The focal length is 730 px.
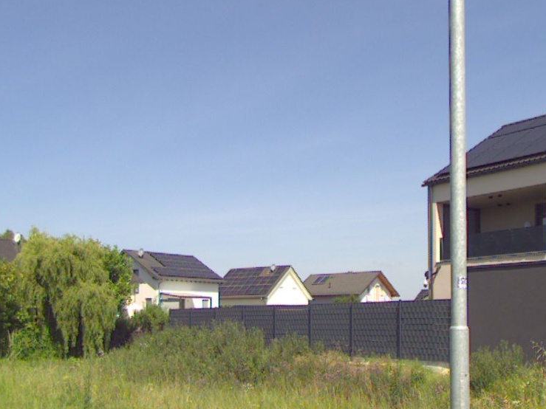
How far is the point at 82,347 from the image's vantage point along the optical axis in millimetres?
38005

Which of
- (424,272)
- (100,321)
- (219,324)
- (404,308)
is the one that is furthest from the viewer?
(100,321)

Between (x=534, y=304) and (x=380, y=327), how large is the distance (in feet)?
21.0

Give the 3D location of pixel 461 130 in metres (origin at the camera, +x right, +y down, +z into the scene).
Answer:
(1.30, -0.48, 5.24)

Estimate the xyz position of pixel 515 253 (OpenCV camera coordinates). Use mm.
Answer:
(8252, 1670, 25471)

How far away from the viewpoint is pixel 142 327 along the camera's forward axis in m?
38.4

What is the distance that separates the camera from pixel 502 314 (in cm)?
2273

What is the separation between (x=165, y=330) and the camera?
116 ft

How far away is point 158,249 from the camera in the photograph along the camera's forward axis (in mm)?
77053

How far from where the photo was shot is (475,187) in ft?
89.1

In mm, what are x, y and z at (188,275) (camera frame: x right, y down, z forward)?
(-8820, 7202, 75302)

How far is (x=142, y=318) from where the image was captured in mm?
45338

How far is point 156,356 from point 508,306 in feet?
46.9

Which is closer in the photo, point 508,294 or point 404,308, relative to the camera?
point 508,294

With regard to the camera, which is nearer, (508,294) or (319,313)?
(508,294)

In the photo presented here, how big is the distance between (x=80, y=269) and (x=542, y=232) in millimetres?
24260

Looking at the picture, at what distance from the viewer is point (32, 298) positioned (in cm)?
3990

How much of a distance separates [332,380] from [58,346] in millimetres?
21729

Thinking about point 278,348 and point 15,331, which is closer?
point 278,348

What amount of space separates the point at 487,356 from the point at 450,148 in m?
16.4

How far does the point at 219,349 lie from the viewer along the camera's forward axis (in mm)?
28656

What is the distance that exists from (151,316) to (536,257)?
26930mm

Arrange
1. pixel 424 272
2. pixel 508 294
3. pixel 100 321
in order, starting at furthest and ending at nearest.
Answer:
pixel 100 321
pixel 424 272
pixel 508 294
